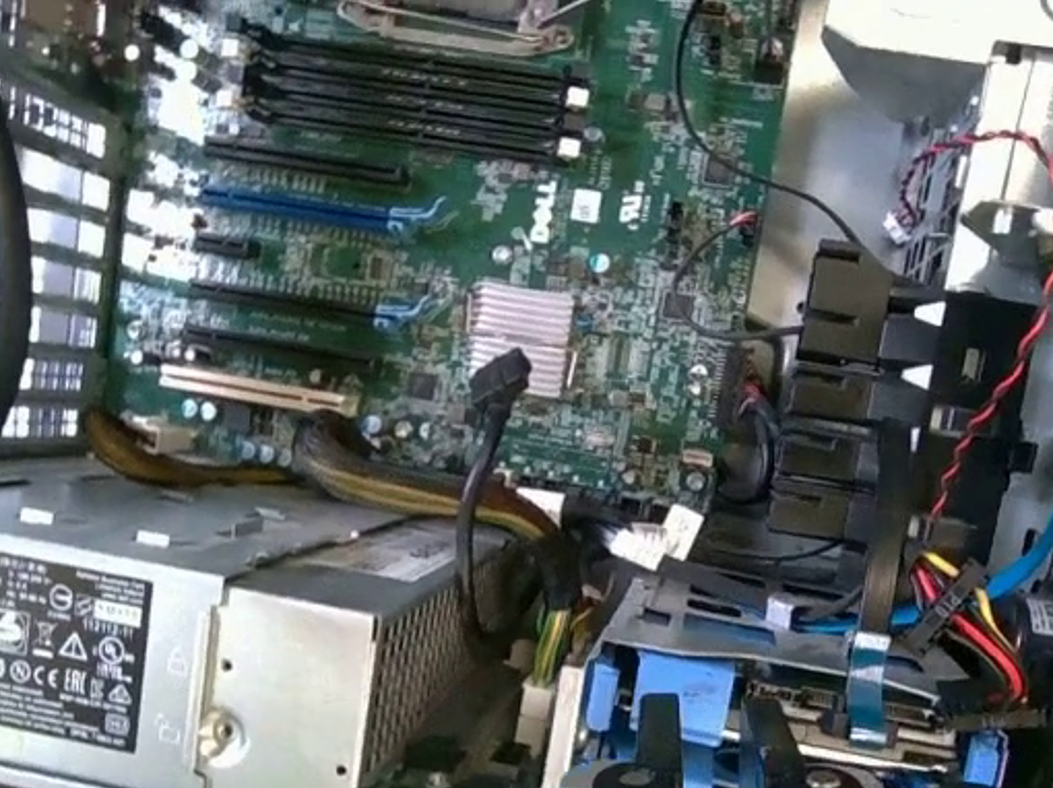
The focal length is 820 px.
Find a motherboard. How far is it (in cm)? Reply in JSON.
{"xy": [372, 211], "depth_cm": 34.9}
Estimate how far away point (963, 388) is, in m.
0.261
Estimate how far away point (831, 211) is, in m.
0.322
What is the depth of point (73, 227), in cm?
34.6
